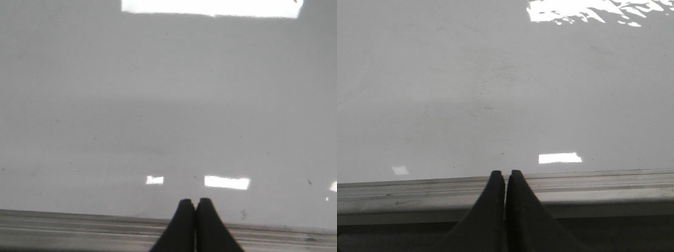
State the up/down offset of the board at (182, 109) from the gripper's pointing line in the gripper's frame. I need it in m.
Answer:
0.029 up
State the up/down offset of the rail at (304, 239) from the gripper's pointing line in the gripper's frame. I need it in m.
Answer:
0.037 down
Which way is the board at (182, 109) from the fingertips, left or right, and how far? I need it in m.
Answer:
0.008 left
In gripper-forward terms, how far away is the rail at (304, 239) from the tips? I need it in m. Leave out the unit.
Answer:
0.034
sideways offset the rail at (304, 239) vs gripper
I need it in m.
Answer:
0.058 right
